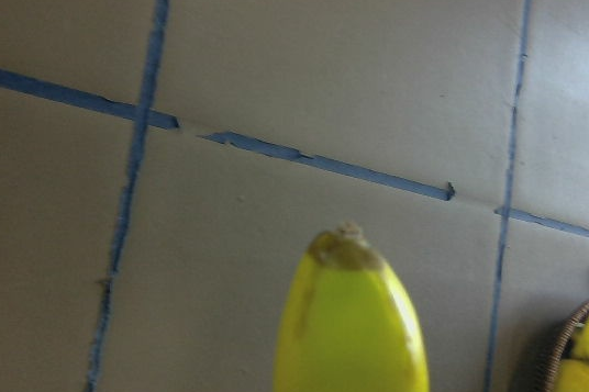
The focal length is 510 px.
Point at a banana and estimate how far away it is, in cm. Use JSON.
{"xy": [349, 366], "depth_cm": 15.6}
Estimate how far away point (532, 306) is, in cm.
57.7
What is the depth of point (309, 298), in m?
0.171
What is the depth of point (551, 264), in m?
0.600
